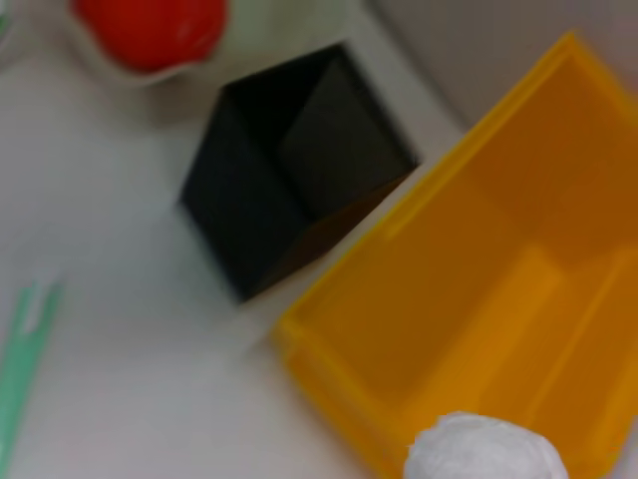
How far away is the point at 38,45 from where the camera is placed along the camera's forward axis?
35.5 cm

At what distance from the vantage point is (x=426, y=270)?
398mm

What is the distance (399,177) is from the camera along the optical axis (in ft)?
0.917

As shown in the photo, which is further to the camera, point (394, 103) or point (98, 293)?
point (394, 103)

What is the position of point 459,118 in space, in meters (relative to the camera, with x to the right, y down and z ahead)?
(0.102, -0.094, 0.465)

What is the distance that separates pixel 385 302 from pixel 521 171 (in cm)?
13.7

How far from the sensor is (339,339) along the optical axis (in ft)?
1.164

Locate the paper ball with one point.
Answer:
(485, 450)

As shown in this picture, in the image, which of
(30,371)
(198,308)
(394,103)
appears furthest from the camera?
(394,103)

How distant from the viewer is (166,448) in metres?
0.298

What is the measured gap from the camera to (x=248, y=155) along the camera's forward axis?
26.0 cm

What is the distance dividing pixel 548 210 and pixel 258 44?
230mm

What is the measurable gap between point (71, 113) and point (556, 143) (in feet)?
0.979

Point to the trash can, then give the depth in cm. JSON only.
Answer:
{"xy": [478, 300], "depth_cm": 40.5}

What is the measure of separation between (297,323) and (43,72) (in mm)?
213

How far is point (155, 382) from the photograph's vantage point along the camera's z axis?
0.308 metres

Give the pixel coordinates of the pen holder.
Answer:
(290, 191)

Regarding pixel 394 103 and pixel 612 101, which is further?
pixel 394 103

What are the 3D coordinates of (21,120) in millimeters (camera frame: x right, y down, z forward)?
(-167, -66, 335)

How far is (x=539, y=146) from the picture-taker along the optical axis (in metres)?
0.401
